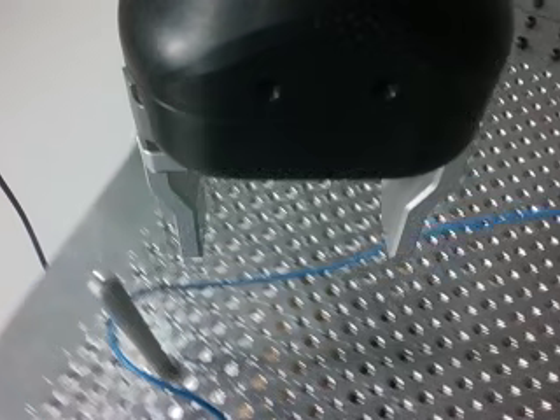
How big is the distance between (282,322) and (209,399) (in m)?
0.07

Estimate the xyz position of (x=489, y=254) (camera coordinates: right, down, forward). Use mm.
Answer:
(153, 33, 398)

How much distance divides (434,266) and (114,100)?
29.4 centimetres

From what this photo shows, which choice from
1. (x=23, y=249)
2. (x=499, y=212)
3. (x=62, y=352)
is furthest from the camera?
(x=499, y=212)

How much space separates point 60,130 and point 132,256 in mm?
135

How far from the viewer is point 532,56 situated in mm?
492

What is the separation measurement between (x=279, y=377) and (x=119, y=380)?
0.10m

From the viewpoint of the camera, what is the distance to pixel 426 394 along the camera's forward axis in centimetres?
35.0

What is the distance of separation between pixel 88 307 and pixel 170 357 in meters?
0.07

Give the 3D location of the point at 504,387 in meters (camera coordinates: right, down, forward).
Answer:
(0.146, 0.116, 0.352)

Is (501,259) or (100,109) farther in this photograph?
(100,109)

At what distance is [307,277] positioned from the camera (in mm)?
384

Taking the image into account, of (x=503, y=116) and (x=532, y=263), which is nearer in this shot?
(x=532, y=263)

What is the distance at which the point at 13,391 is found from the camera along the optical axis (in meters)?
0.34

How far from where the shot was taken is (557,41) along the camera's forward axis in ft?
1.65

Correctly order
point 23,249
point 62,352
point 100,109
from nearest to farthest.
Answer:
point 62,352, point 23,249, point 100,109

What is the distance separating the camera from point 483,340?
367 millimetres

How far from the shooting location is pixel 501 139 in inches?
17.59

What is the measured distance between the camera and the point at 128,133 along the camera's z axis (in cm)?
43.8

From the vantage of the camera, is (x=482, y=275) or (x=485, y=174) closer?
(x=482, y=275)

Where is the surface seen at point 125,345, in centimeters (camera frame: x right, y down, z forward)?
(-10.5, 9.2, 35.4)

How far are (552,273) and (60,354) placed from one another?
349mm

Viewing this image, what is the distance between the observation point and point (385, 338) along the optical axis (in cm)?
36.4
